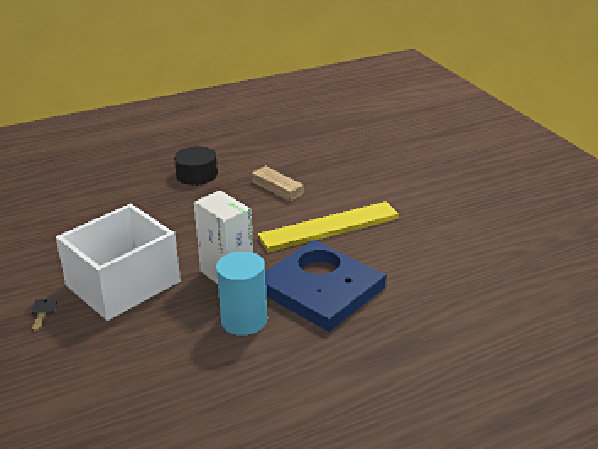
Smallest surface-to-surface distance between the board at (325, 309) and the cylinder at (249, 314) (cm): 1.6
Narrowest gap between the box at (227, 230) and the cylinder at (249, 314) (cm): 2.1
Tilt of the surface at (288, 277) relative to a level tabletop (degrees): 0
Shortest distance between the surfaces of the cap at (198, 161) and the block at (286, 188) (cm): 4.7
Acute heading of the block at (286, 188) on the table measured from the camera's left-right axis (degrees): 45
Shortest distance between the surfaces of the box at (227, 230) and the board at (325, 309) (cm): 1.2
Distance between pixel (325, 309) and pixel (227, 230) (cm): 11.6
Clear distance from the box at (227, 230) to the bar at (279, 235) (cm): 3.9
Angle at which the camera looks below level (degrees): 33
